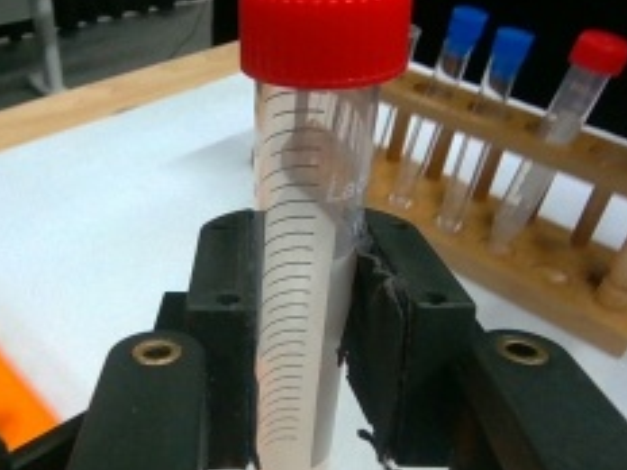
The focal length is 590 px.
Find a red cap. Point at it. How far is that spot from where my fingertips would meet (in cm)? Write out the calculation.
Where the fingertips would meet: at (298, 280), depth ~ 11.4 cm
Red cap: at (325, 14), depth ~ 6.0 cm
Ahead = object depth - fingertip depth = 6.0 - 11.4 = -5.4 cm
Right of the fingertips ~ -0.2 cm
Down from the fingertips ~ -3.1 cm
Total distance = sqrt(ahead**2 + right**2 + down**2) = sqrt((-5.4)**2 + (-0.2)**2 + (-3.1)**2) = 6.2 cm
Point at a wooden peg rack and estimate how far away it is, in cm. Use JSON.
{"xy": [585, 284], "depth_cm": 29.8}
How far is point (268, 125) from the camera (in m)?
0.07
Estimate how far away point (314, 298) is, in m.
0.08
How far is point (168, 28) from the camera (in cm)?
237.4
